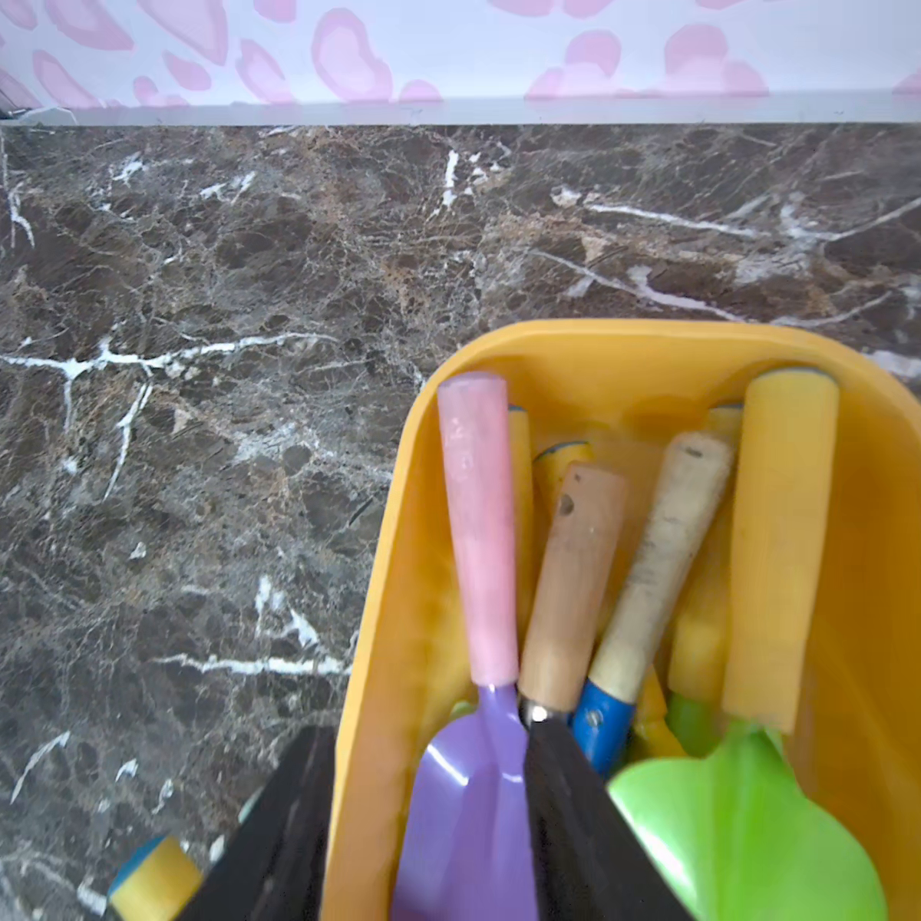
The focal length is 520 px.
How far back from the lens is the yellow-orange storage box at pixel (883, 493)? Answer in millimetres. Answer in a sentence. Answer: From the viewpoint of this photo, the yellow-orange storage box at pixel (883, 493) is 161 mm away.
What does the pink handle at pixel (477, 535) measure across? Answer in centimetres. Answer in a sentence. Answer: In reality, the pink handle at pixel (477, 535) is 2.2 cm wide.
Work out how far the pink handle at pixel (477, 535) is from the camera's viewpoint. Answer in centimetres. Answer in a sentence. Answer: From where the picture was taken, the pink handle at pixel (477, 535) is about 17.9 cm away.
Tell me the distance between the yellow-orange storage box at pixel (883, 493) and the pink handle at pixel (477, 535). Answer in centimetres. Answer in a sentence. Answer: The 3D distance between the yellow-orange storage box at pixel (883, 493) and the pink handle at pixel (477, 535) comes to 12.7 cm.
